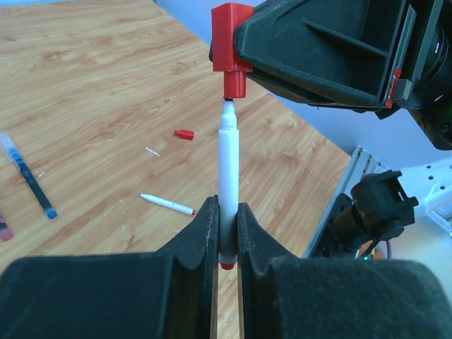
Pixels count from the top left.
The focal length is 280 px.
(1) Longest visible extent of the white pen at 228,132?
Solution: My estimate is 80 millimetres.
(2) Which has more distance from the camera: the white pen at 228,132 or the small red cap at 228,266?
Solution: It's the small red cap.
